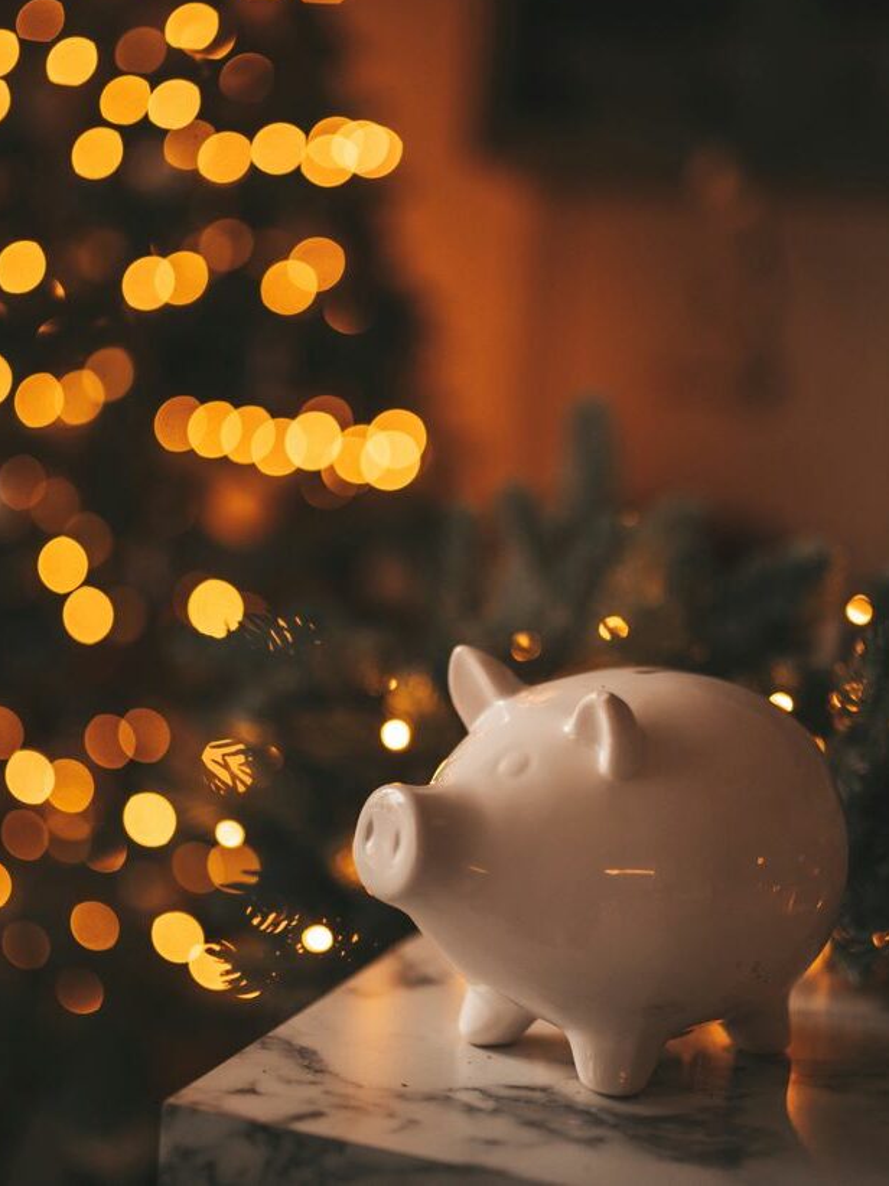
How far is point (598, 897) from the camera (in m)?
0.540
